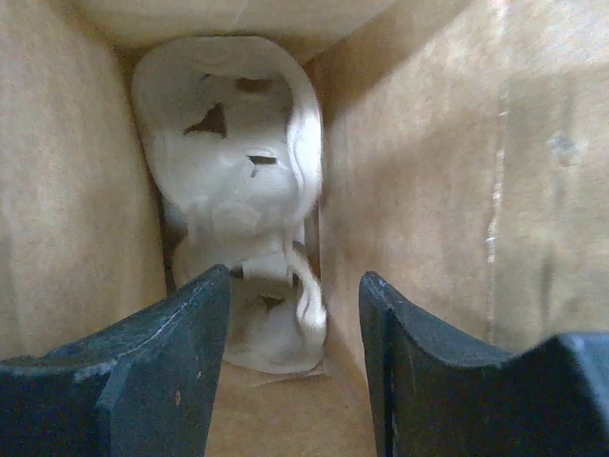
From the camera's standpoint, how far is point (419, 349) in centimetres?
7.4

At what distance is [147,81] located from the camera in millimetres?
195

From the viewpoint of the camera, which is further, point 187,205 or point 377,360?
point 187,205

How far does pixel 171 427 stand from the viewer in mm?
86

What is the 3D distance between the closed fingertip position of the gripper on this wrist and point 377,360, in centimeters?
5.7

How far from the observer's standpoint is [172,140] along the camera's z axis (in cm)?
21.8

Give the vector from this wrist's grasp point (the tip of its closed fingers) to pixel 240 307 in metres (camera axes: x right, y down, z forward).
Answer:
(-0.037, 0.034, 0.115)

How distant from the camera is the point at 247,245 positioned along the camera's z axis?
24.8cm

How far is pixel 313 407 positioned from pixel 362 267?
109mm

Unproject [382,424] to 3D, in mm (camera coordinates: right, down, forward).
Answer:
(18, 44, 92)

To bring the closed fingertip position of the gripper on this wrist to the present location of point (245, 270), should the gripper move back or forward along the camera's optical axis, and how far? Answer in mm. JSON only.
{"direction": "forward", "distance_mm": 105}

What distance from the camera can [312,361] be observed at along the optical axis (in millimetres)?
281

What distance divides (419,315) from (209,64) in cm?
16.7

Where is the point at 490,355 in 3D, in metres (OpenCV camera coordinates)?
(0.032, 0.022, 0.069)

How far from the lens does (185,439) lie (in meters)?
0.094

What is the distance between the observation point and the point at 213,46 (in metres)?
0.196

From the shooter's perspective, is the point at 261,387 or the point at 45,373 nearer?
the point at 45,373

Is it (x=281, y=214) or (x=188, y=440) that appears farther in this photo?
(x=281, y=214)

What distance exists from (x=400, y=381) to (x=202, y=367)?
5.8 centimetres

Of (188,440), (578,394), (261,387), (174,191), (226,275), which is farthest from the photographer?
(261,387)

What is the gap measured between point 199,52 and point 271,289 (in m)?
0.144

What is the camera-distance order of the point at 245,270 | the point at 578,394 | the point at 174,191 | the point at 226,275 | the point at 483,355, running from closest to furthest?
the point at 578,394 < the point at 483,355 < the point at 226,275 < the point at 174,191 < the point at 245,270

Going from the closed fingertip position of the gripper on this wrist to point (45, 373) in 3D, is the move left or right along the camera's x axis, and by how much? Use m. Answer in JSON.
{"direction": "left", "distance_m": 0.026}

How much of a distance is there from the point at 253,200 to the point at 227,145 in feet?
0.113

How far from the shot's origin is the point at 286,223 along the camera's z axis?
0.246 m

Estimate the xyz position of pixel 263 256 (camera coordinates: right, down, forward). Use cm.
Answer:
(-2.5, 1.7, 25.3)
